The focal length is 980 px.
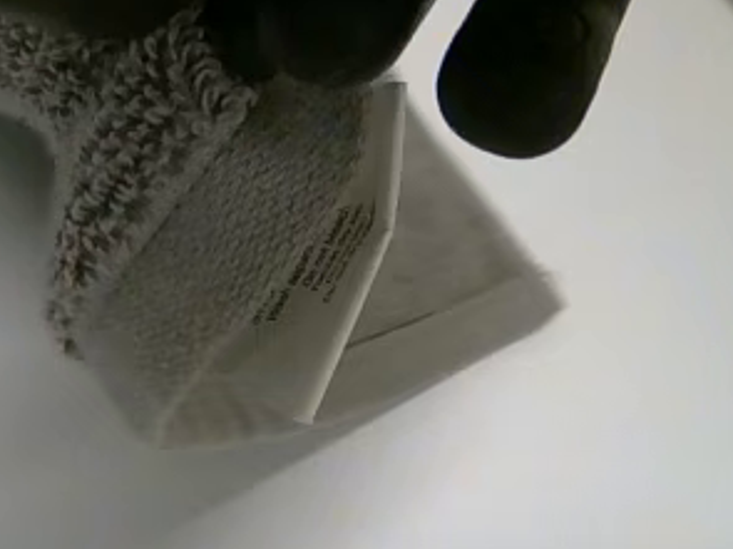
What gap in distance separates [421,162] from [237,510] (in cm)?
18.4

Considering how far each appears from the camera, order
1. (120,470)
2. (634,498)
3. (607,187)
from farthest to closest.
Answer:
(607,187) → (634,498) → (120,470)

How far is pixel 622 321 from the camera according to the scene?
44.1 centimetres

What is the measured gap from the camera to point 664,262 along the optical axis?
0.485m

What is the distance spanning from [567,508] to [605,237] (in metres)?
0.145

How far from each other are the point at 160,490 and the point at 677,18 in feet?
1.679

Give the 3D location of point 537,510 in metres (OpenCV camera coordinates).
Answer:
(0.056, 0.079, 0.357)

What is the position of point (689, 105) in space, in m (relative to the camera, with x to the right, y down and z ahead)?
(0.184, -0.099, 0.591)

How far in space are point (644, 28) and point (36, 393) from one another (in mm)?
474

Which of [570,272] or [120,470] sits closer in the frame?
[120,470]

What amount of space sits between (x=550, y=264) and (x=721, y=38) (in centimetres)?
33.3

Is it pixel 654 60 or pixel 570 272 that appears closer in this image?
pixel 570 272

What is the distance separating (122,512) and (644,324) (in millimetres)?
266

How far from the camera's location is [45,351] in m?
0.269

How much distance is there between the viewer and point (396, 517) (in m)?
0.318

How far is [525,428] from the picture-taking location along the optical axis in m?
0.373

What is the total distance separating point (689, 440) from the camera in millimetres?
427

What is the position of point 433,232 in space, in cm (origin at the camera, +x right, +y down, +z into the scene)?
(2.5, -1.7, 39.6)

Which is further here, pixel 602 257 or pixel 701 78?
pixel 701 78

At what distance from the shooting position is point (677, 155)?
21.57 inches

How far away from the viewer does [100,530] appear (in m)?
0.255

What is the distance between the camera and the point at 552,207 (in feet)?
1.487

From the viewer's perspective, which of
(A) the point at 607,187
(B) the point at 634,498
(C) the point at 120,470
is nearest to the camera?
(C) the point at 120,470
